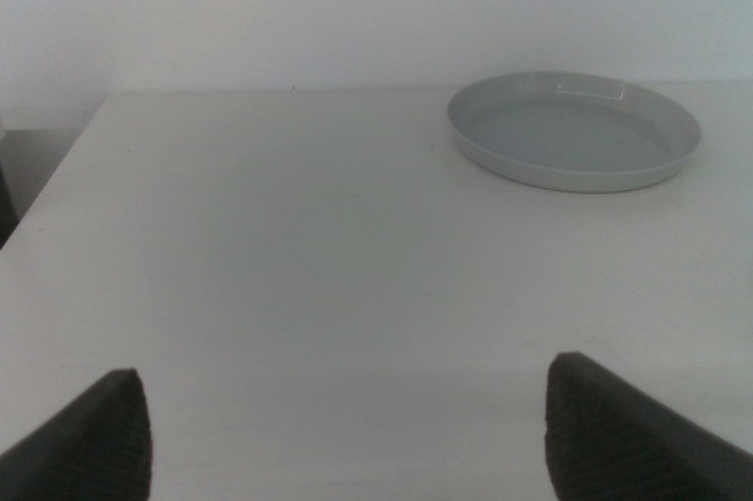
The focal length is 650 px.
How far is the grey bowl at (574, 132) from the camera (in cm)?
48.4
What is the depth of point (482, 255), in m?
0.40
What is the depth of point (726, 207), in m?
0.44
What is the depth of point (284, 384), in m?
0.31
